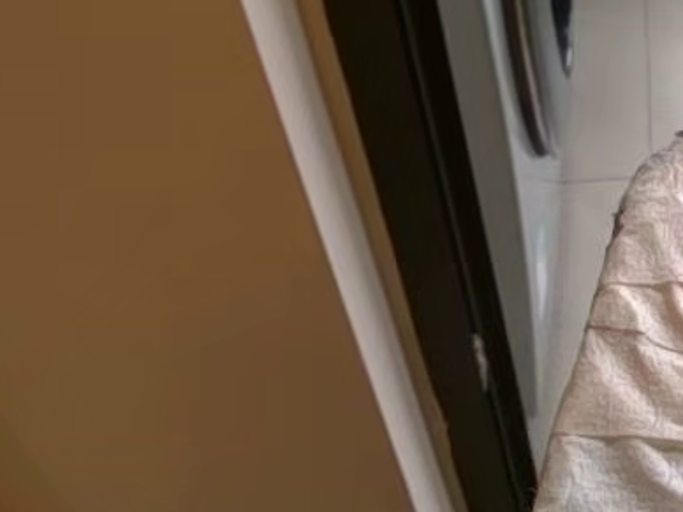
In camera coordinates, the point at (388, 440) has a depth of 671 millimetres.
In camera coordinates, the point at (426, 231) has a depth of 665 millimetres.
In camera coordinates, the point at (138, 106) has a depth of 530 millimetres.
